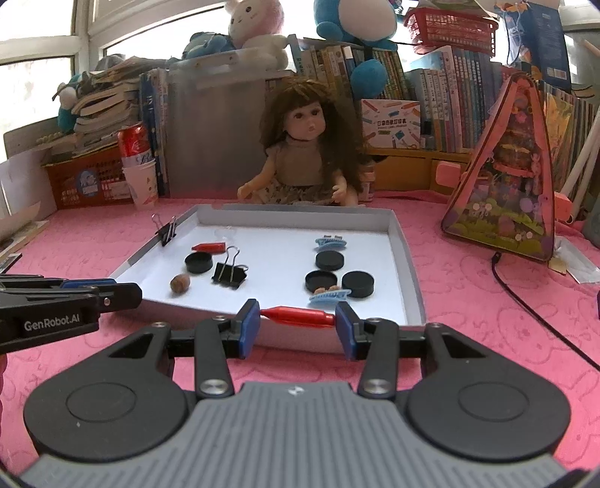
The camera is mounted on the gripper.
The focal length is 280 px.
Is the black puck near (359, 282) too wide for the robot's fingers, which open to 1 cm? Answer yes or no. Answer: Yes.
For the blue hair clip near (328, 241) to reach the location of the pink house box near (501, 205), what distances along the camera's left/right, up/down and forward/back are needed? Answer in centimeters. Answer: Right by 24.3 cm / up by 4.9 cm / back by 3.7 cm.
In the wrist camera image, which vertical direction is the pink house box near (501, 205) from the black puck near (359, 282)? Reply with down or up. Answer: Up.
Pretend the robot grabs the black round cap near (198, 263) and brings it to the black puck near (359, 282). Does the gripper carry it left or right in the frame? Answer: Right.
